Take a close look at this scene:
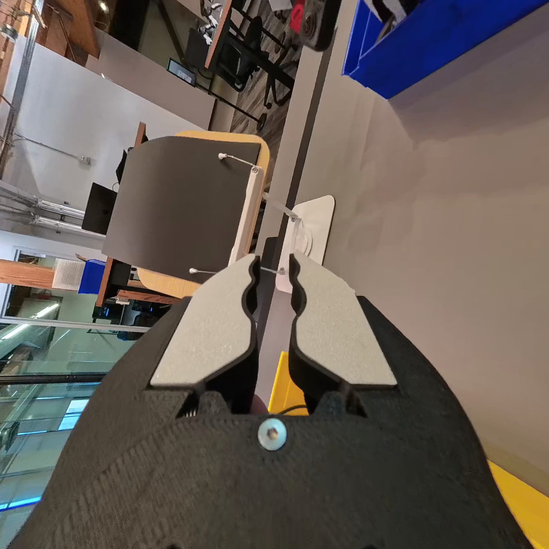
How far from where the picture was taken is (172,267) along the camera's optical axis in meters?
0.467

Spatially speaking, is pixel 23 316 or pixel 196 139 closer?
pixel 196 139

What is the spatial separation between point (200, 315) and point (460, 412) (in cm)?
8.0

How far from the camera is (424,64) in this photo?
0.339 m

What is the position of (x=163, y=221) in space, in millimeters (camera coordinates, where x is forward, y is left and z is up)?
(485, 234, 112)

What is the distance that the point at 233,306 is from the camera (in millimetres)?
89

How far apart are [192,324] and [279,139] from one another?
112.12 inches

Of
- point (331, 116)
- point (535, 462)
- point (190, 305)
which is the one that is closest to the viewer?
point (190, 305)

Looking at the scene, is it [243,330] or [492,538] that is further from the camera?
[243,330]

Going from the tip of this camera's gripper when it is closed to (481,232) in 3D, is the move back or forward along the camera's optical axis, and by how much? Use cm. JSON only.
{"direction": "forward", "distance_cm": 11.6}

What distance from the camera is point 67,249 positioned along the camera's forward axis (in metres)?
3.208

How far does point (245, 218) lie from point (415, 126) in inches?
11.98

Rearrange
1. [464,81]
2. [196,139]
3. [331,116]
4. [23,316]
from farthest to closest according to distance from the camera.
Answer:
[23,316]
[331,116]
[196,139]
[464,81]

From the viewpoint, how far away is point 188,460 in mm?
45

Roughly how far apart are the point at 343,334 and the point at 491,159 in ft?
1.090

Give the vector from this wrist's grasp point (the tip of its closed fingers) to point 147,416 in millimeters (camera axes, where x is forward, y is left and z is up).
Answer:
(-87, 31, -44)

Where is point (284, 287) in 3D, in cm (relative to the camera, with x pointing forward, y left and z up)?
(57.2, -2.4, -3.2)

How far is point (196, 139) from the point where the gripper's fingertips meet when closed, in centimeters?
45.1

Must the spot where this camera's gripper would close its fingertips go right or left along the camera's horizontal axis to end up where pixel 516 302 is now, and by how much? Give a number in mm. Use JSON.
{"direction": "right", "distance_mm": 236}

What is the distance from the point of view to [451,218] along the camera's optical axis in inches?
11.35

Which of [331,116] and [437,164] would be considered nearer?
[437,164]

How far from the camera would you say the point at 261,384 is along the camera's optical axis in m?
0.581

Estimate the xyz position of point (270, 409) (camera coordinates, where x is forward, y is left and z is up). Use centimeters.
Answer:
(36.5, 0.6, -21.3)

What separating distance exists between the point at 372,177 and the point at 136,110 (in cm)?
503.5

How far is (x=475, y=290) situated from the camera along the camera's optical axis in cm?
25.3

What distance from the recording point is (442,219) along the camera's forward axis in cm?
29.7

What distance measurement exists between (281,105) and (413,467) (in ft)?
10.865
